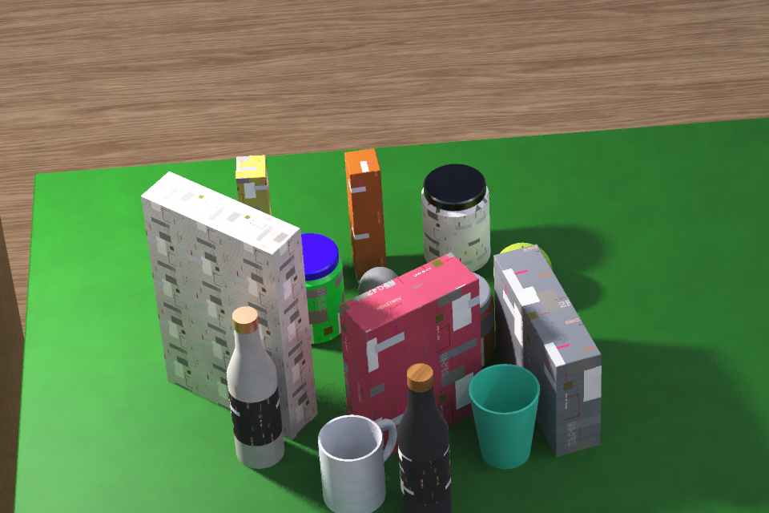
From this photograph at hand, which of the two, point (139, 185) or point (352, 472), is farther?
point (139, 185)

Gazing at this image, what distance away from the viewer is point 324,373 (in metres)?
3.222

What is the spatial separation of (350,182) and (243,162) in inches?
5.49

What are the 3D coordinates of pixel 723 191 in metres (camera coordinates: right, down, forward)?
(0.464, -0.088, 3.450)

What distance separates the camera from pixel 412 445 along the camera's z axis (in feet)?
9.602

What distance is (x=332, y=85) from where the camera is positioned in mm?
4841

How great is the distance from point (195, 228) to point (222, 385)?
0.255 m

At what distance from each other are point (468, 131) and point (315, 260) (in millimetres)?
1562

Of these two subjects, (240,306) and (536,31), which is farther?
(536,31)

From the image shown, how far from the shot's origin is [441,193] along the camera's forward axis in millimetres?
3278

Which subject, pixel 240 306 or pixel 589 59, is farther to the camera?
pixel 589 59

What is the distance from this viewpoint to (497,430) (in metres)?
3.027

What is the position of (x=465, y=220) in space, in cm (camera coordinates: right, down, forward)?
(10.6, -4.6, 328.0)

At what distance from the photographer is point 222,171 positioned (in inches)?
139.07

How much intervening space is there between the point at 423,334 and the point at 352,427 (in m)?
0.143

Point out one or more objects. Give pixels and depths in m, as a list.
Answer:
- jar (456, 215): 3.273 m
- box (409, 336): 3.000 m

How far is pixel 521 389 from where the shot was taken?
3.075 metres

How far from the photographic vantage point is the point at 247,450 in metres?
3.086
